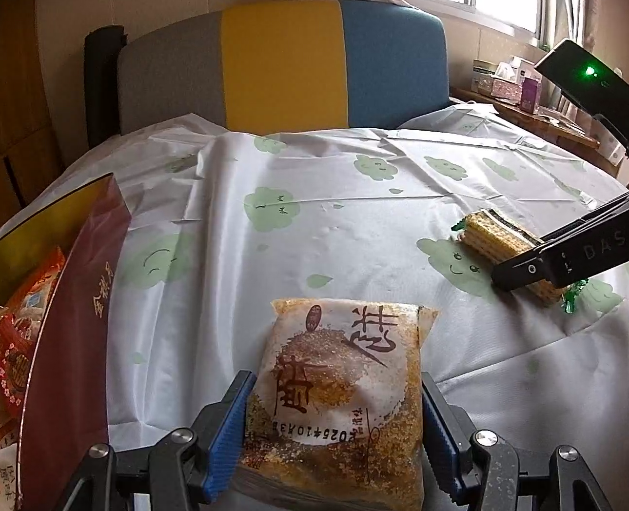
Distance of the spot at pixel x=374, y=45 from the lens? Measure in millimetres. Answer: roughly 772 mm
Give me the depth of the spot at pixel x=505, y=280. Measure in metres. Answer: roughly 0.152 m
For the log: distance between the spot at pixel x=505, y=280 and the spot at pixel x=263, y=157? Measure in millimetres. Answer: roughly 263 mm
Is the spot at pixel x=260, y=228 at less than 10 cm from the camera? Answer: no
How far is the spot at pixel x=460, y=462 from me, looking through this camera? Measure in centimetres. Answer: roughly 5.6 cm
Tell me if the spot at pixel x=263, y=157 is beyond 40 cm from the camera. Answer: no
